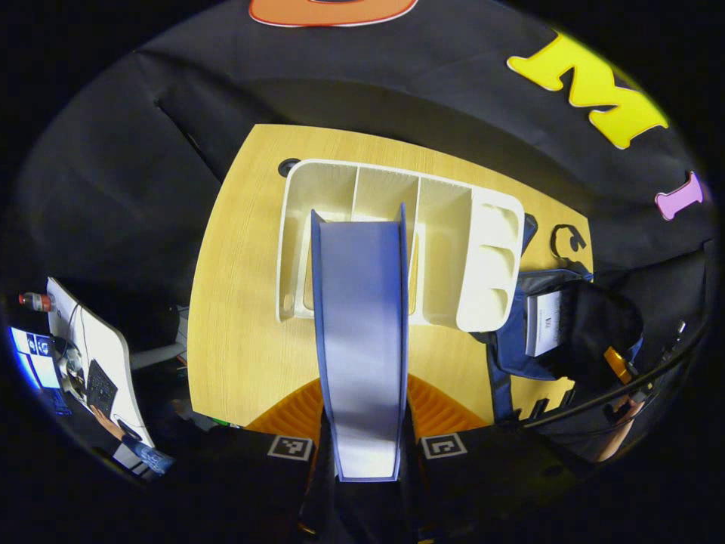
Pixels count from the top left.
additional distance the yellow wooden worktop seen at (233, 333) beyond the surface at (343, 369): 29.1 centimeters
the blue-covered book seen at (360, 333) depth: 9.5 centimeters
the surface at (381, 239) depth (from camera): 9.4 centimeters
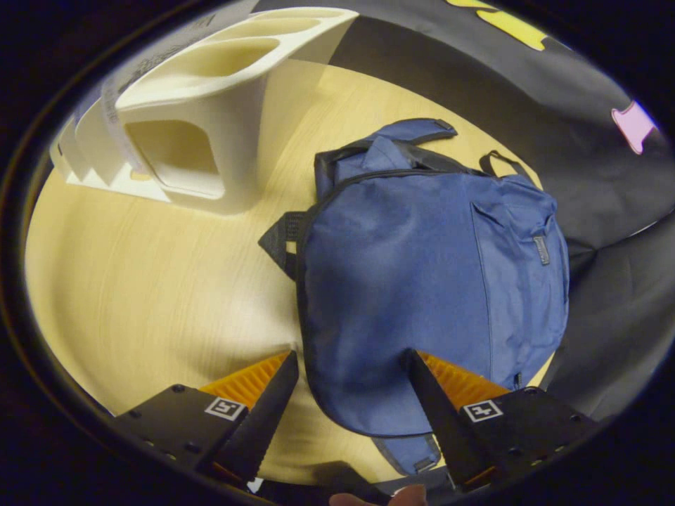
additional distance the surface at (318, 150) beyond the surface at (214, 357): 9.1 centimeters
the surface at (294, 320) depth: 19.7 centimeters
the surface at (169, 306) depth (from camera): 16.8 centimeters
